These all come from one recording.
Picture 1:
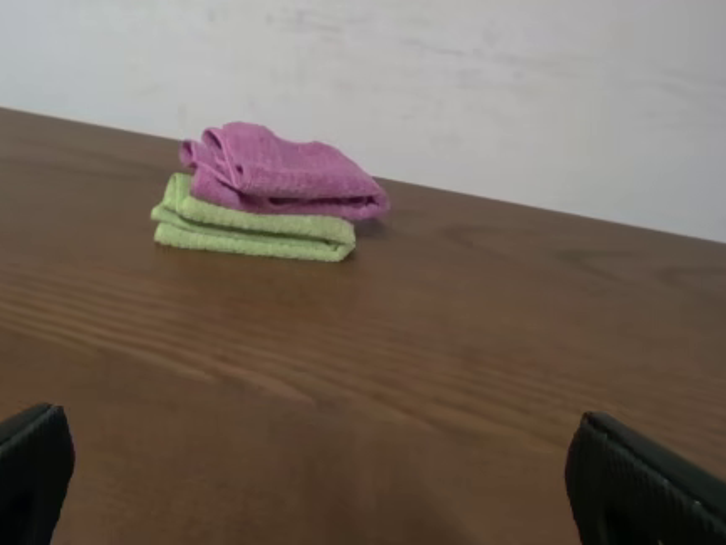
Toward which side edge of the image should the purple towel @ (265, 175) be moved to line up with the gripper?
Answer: Right
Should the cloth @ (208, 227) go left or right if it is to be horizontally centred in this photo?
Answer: Right
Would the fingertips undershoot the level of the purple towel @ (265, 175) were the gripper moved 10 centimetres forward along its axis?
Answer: Yes
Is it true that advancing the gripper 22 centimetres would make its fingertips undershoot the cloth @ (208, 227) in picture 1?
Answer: Yes
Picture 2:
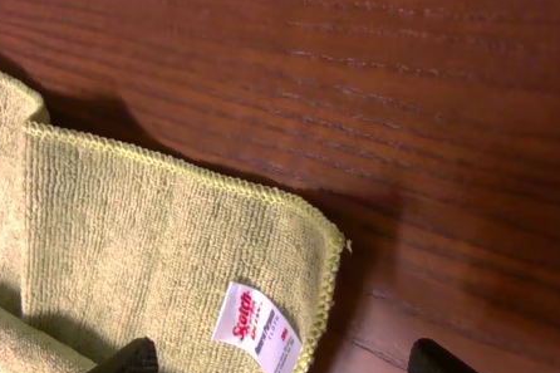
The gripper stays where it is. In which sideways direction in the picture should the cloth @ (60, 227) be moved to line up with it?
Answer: Right
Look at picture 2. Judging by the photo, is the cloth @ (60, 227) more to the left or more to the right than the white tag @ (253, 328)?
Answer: Left
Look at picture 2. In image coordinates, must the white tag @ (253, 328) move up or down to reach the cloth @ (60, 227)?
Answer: Up
